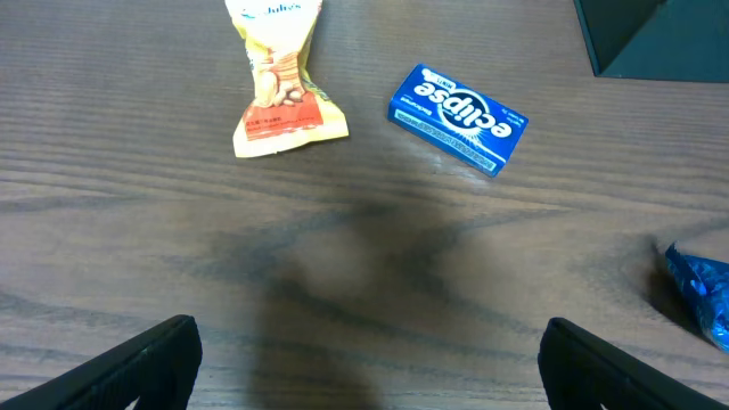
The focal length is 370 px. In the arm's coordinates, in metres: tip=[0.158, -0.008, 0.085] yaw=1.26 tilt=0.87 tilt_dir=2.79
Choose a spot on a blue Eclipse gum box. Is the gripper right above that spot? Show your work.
Blue Eclipse gum box: pixel (447, 113)
Spot straight below the gripper: (355, 350)
Offset right in the picture ≈ 0.050 m
Offset up in the picture ≈ 0.128 m
Picture right, in the arm's axes = (cos(yaw), sin(yaw)) = (cos(1.26), sin(1.26)) = (0.306, 0.952)
Picture up, in the arm's axes = (-sin(yaw), cos(yaw)) = (-0.952, 0.306)
Move = offset right × picture right + offset up × picture up = 0.050 × (0.306, 0.952) + 0.128 × (-0.952, 0.306) = (-0.107, 0.087) m
Goal = tip + move = (0.158, -0.008) + (-0.107, 0.087) = (0.051, 0.079) m
Distance to move = √((-0.107)² + 0.087²) = 0.138 m
Lined up (within 0.02 m)? 0.138 ≥ 0.02, so no
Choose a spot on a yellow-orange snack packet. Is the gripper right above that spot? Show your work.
Yellow-orange snack packet: pixel (292, 117)
Spot straight below the gripper: (355, 350)
Offset right in the picture ≈ -0.039 m
Offset up in the picture ≈ 0.122 m
Picture right, in the arm's axes = (cos(yaw), sin(yaw)) = (cos(1.26), sin(1.26)) = (0.306, 0.952)
Picture up, in the arm's axes = (-sin(yaw), cos(yaw)) = (-0.952, 0.306)
Move = offset right × picture right + offset up × picture up = -0.039 × (0.306, 0.952) + 0.122 × (-0.952, 0.306) = (-0.128, 0.000) m
Goal = tip + move = (0.158, -0.008) + (-0.128, 0.000) = (0.030, -0.008) m
Distance to move = √((-0.128)² + 0.000²) = 0.128 m
Lined up (within 0.02 m)? 0.128 ≥ 0.02, so no
